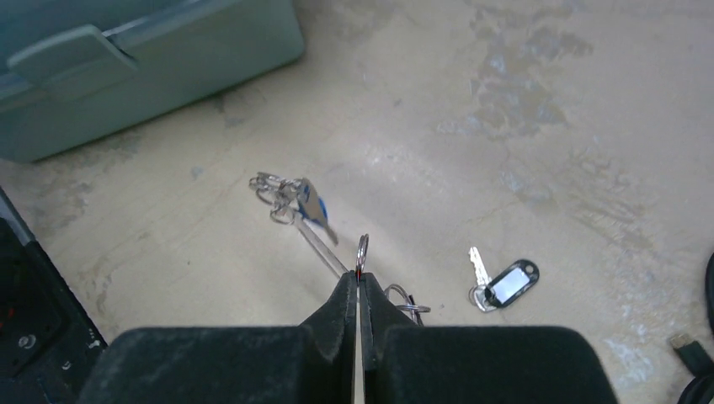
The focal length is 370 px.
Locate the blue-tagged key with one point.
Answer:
(314, 206)

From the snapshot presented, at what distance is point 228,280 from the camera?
1.147ft

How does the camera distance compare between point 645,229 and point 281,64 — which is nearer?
point 645,229

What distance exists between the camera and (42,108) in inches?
15.07

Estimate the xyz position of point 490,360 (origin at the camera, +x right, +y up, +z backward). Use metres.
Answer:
(0.011, -0.014, -0.032)

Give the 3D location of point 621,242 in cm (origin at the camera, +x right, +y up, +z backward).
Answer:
(20.4, -2.8, -28.6)

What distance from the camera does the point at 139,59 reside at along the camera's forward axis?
1.176 ft

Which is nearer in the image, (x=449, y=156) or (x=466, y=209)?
(x=466, y=209)

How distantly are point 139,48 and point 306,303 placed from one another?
289 millimetres

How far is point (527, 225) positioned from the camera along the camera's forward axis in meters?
0.307

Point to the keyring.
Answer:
(324, 247)

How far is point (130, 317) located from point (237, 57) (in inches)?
11.39

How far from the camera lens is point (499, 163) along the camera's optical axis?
0.333 meters

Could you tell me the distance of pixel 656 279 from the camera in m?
0.272

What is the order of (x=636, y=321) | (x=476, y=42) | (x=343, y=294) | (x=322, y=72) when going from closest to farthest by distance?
(x=343, y=294)
(x=636, y=321)
(x=476, y=42)
(x=322, y=72)

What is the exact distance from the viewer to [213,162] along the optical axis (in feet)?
1.332

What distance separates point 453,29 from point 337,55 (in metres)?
0.133

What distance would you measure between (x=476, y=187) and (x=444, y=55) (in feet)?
0.519

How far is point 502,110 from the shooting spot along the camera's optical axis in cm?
35.1
